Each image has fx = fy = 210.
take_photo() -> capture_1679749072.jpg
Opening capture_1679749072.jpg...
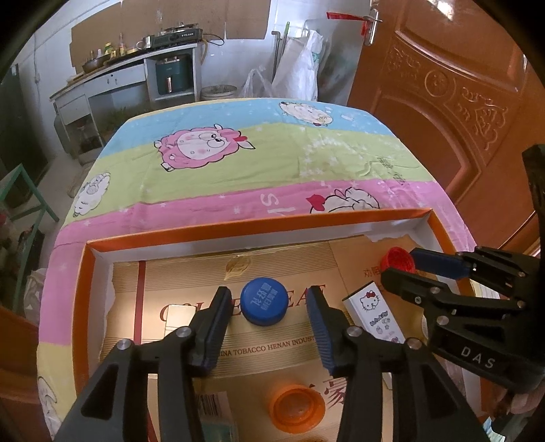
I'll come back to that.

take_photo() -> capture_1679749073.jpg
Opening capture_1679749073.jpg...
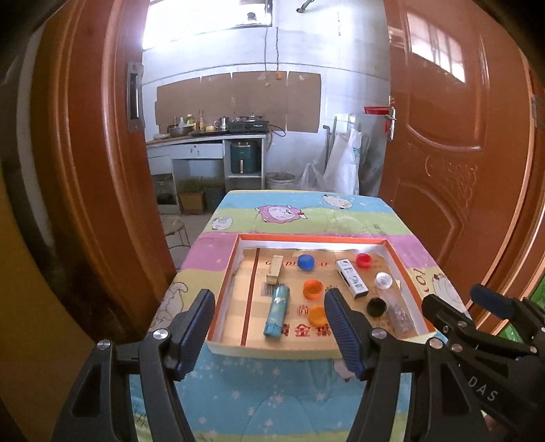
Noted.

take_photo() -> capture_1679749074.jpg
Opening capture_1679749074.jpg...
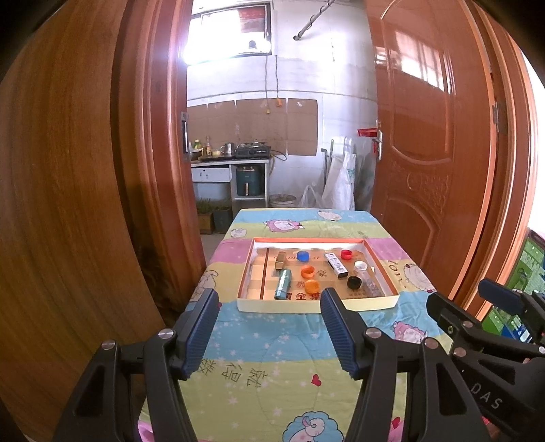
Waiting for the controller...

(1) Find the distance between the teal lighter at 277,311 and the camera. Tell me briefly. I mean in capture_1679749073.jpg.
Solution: The teal lighter at 277,311 sits 26.6 cm from the camera.
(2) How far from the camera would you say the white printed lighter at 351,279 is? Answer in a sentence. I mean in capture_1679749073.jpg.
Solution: The white printed lighter at 351,279 appears at a camera distance of 30.8 cm.
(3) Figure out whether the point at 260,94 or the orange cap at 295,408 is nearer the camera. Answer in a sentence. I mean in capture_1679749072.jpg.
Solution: Of the orange cap at 295,408 and the point at 260,94, nearest the camera position is the orange cap at 295,408.
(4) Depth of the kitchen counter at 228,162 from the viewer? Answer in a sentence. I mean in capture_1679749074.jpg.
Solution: By my estimate, the kitchen counter at 228,162 is 173.0 cm from the camera.
